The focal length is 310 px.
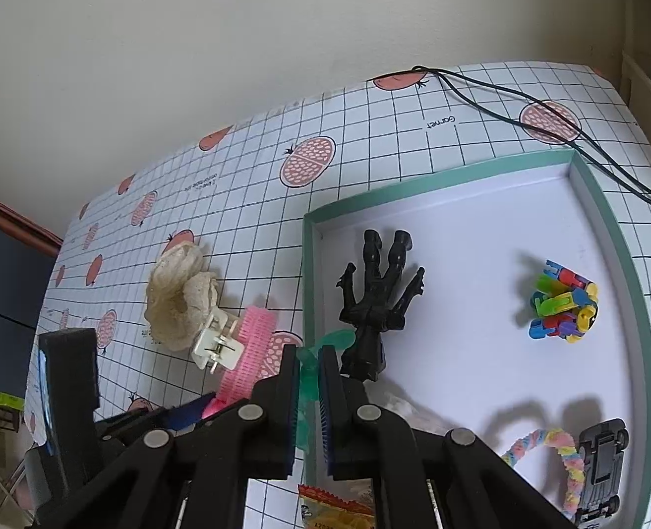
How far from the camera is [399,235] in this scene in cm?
20.2

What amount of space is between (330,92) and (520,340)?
0.345 m

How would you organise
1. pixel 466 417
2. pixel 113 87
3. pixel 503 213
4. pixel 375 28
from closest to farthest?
pixel 466 417 < pixel 503 213 < pixel 375 28 < pixel 113 87

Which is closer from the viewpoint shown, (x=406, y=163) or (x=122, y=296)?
(x=406, y=163)

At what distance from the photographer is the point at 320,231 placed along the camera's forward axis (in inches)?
10.04

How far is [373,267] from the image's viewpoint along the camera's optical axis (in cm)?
20.7

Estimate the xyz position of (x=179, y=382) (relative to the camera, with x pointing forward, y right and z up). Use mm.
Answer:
(268, -147, -120)

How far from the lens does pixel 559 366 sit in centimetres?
14.3

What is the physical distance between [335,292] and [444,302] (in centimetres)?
8.3

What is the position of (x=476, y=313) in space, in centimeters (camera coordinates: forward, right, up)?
(18.2, 10.0, -3.2)

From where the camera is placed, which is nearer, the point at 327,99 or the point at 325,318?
the point at 325,318

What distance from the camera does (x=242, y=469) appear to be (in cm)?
6.0

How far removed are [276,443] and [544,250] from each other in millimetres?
206

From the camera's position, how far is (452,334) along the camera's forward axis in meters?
0.184

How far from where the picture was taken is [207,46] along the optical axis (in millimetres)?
323

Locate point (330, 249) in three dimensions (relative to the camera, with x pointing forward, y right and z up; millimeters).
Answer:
(252, 4, 12)

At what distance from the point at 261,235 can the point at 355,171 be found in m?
0.111

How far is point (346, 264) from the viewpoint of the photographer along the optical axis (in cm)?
23.9

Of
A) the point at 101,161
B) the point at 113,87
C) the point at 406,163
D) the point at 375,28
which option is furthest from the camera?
the point at 101,161

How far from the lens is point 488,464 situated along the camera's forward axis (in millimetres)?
55

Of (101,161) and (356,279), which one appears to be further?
(101,161)

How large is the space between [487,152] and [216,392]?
1.025ft

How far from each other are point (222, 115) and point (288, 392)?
1.566 feet
